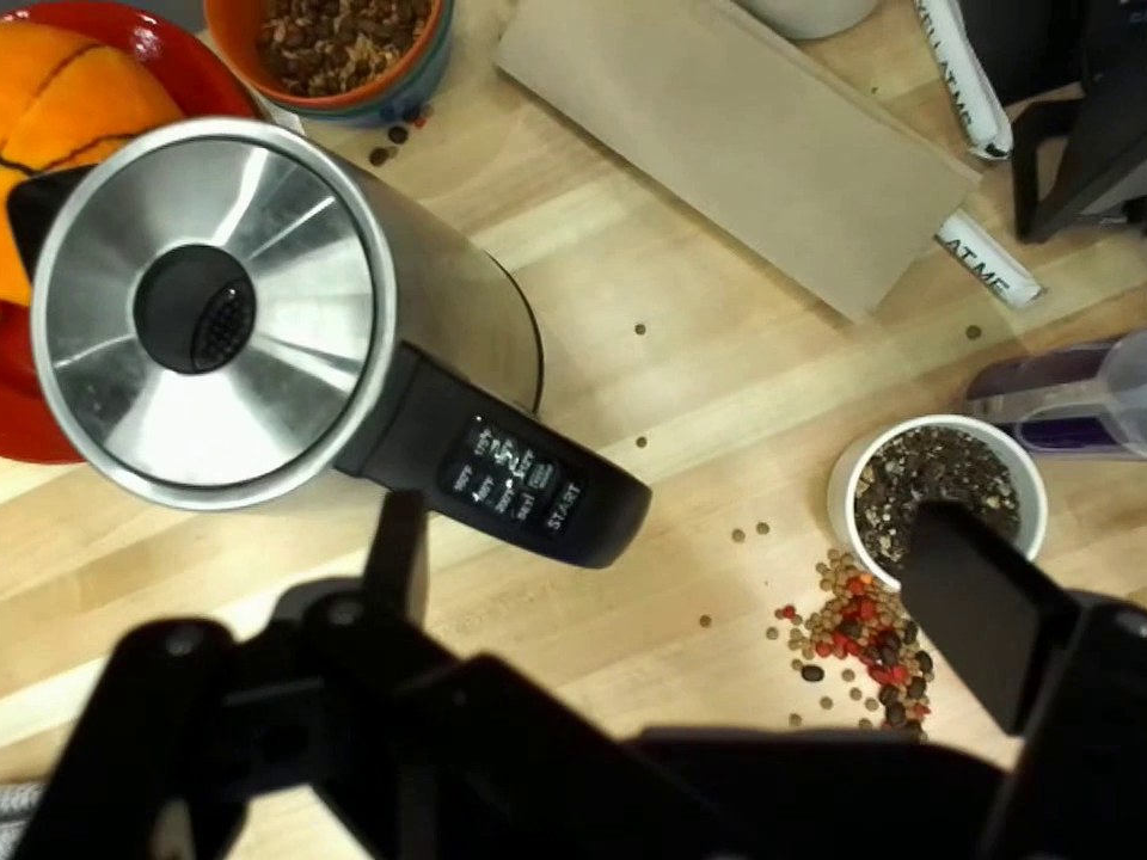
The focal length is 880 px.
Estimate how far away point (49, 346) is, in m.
0.265
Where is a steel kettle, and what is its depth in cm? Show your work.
Pixel: (283, 332)
Endpoints: (310, 481), (355, 169)
Size in the image = sqrt((355 - 310)^2 + (481 - 169)^2) = 315 px
Real size ≈ 9.1 cm
Depth = focal length * real size / size in the image = 880 * 9.1 / 315 = 25.4 cm
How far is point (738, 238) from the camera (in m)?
0.446
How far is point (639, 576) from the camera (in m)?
0.462
